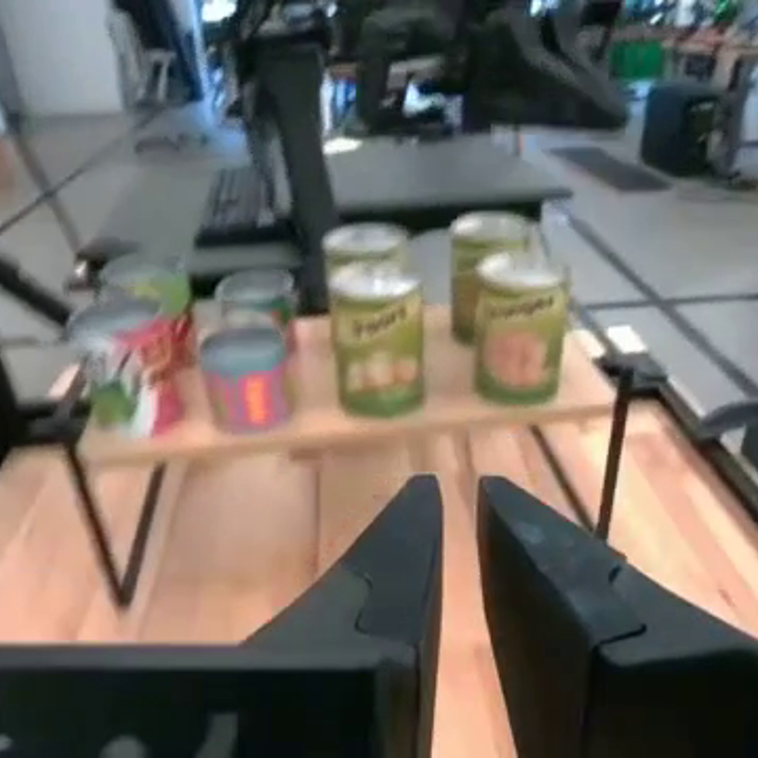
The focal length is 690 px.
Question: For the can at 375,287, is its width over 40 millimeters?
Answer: Yes

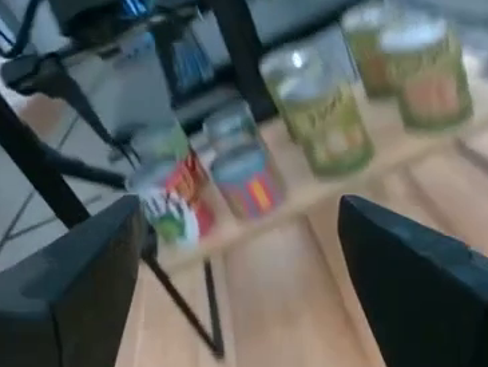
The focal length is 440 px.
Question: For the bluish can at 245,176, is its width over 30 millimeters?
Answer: Yes

